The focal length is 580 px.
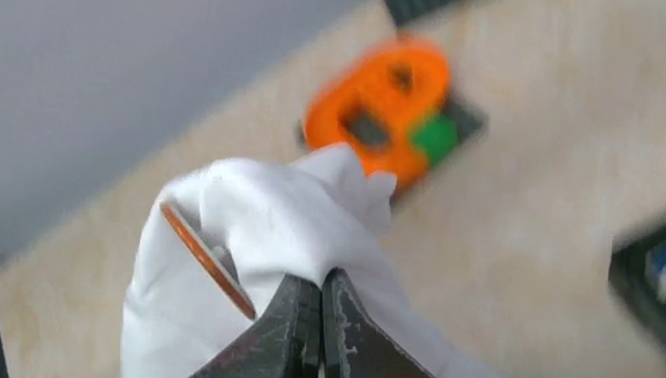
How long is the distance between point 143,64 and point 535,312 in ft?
1.49

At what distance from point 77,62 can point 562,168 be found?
0.46 m

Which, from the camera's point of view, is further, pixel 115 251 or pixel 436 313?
pixel 115 251

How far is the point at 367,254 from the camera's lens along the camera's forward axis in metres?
0.15

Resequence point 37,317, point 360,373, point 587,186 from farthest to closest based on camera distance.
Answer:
point 37,317
point 587,186
point 360,373

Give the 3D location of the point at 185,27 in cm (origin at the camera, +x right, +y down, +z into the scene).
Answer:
(-15.4, -16.7, 60.9)

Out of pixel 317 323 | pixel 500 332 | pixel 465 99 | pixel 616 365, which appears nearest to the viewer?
pixel 317 323

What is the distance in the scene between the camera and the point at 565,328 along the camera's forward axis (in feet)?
1.31

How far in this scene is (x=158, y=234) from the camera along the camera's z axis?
0.17 meters

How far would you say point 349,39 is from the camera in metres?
0.60

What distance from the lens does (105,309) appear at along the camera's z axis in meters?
0.54

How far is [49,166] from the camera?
0.64 metres

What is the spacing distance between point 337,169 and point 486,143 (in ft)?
1.13

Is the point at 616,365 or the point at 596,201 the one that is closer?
the point at 616,365

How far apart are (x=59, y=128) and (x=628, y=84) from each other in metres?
0.55

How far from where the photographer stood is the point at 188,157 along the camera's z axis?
59.7cm

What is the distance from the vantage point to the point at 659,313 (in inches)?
13.15

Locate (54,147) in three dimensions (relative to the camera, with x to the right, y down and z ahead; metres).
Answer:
(-0.299, -0.044, 0.626)

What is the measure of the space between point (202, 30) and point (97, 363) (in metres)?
0.35

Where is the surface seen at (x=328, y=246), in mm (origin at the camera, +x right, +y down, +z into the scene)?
(-1, 14, 138)

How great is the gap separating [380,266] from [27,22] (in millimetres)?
504

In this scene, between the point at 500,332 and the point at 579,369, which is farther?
the point at 500,332

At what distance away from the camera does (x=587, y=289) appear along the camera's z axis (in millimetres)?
406
